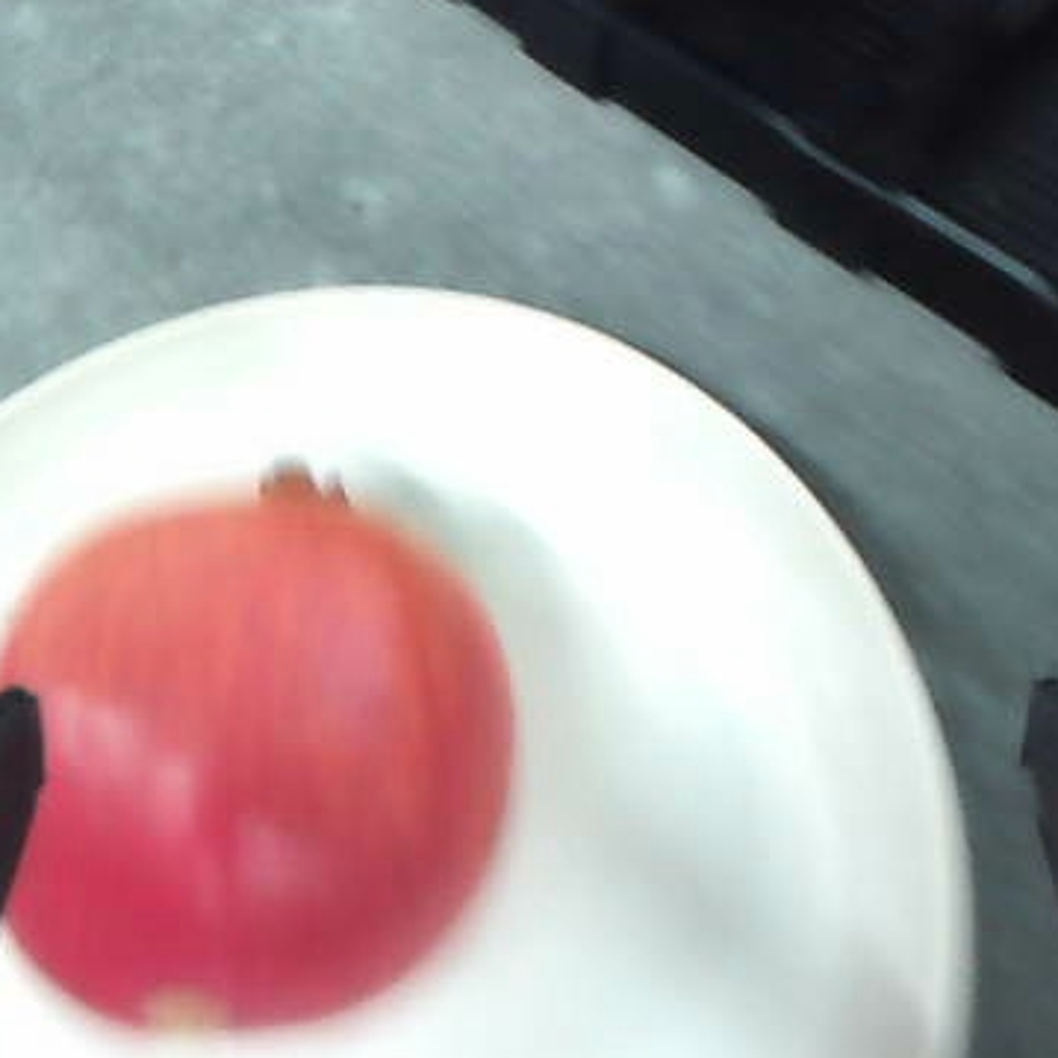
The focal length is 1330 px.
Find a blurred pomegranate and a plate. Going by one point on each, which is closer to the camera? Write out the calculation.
Blurred pomegranate: pixel (257, 761), depth ≈ 16.4 cm
Plate: pixel (803, 682), depth ≈ 21.4 cm
Depths: 16.4 < 21.4
Closer to the camera: blurred pomegranate
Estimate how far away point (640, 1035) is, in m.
0.206
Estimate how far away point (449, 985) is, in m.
0.214
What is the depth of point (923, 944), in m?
0.190
